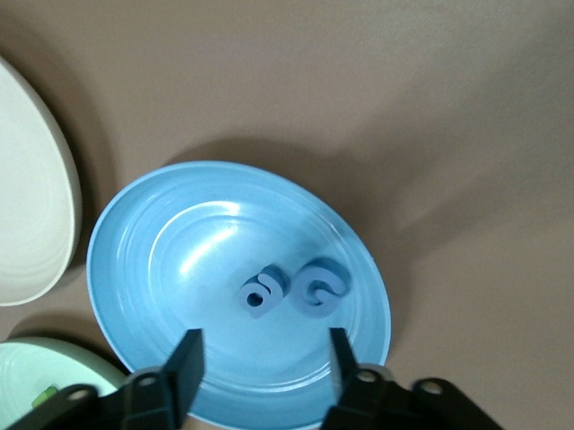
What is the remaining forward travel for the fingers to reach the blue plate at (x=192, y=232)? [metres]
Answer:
0.070 metres.
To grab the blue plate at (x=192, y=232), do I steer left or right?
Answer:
Looks like left.
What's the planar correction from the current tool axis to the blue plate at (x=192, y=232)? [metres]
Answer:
Go 0.052 metres to the left and 0.042 metres up.
